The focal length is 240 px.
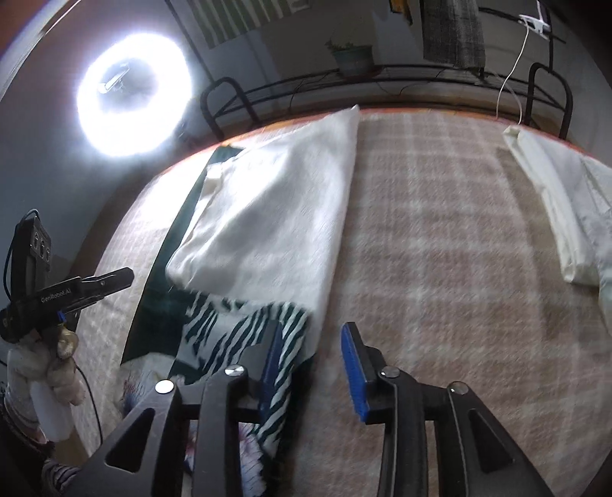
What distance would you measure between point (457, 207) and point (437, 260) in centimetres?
5.3

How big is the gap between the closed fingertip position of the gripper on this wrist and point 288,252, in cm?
6.5

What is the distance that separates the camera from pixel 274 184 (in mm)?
227

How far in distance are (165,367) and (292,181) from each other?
0.690 ft

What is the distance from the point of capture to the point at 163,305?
0.655ft

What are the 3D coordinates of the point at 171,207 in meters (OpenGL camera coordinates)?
(-0.228, 0.096, -0.335)

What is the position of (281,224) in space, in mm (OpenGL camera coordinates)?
(-23, 33, -192)

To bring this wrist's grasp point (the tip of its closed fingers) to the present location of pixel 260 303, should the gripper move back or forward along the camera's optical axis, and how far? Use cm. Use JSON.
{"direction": "forward", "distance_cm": 2.9}

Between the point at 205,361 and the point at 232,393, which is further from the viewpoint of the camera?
the point at 205,361

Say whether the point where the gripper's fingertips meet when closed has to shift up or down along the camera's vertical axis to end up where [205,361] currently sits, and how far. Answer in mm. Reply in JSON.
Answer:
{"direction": "down", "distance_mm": 36}

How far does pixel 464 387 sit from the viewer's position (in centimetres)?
6.1

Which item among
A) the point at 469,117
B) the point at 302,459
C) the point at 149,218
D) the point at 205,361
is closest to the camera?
the point at 302,459

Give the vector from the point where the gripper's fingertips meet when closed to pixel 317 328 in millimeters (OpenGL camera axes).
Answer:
(4, -2, -10)

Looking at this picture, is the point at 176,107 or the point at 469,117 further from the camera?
the point at 176,107

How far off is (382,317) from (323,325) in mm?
38

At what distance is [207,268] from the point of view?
0.631 ft

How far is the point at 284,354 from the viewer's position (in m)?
0.135

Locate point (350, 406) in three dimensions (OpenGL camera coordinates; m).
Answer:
(0.023, -0.080, -0.114)

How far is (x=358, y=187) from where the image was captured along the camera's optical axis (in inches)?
7.72

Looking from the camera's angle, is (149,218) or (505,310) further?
(149,218)

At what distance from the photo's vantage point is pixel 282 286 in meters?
0.160

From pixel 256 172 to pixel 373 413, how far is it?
0.260 m

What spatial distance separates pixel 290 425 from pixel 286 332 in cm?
6.1

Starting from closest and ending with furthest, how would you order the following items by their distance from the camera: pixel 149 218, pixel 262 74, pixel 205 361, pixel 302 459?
pixel 302 459, pixel 205 361, pixel 149 218, pixel 262 74

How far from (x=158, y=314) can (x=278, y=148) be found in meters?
0.238

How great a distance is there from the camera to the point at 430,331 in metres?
0.120

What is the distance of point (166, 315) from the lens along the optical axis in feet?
0.628
